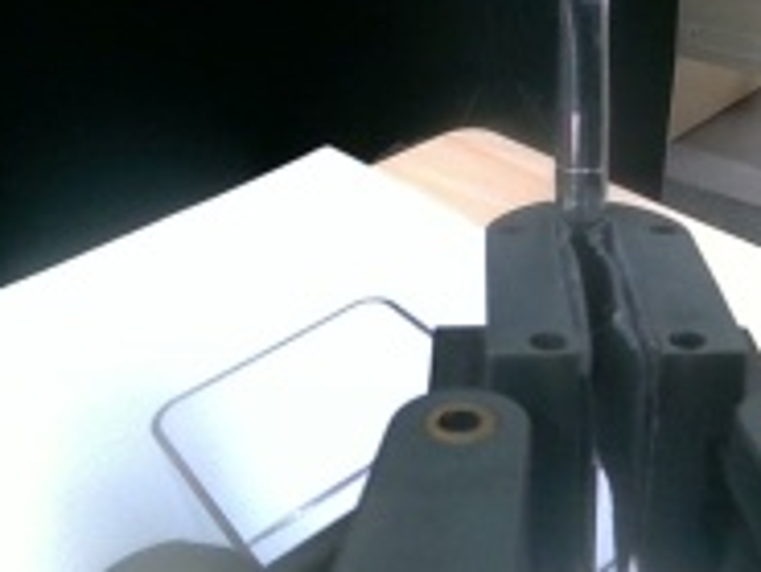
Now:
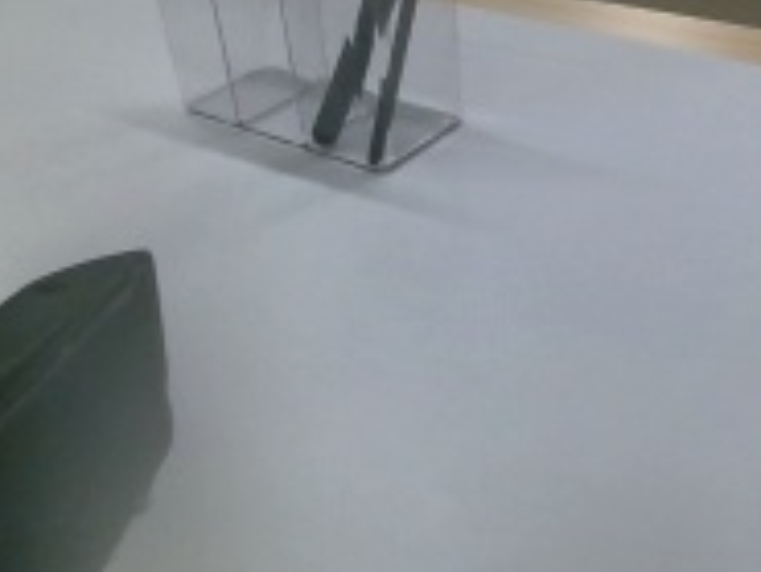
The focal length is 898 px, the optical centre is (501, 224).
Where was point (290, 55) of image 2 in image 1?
out of view
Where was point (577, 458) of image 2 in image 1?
out of view
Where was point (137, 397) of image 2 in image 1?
on the gripper
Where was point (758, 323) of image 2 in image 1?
out of view
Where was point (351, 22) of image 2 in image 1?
out of view
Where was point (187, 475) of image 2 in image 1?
out of view
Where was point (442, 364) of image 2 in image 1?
out of view
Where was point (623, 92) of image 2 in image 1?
out of view
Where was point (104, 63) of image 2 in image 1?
hidden
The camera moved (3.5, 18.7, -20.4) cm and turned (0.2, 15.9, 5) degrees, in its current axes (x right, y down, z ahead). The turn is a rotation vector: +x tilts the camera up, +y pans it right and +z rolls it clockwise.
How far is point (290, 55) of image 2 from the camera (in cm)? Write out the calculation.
In image 1: out of view, so can't triangulate
Depth ≈ 35.5 cm
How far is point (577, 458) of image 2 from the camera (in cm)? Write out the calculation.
In image 1: out of view, so can't triangulate
Depth ≈ 23.2 cm
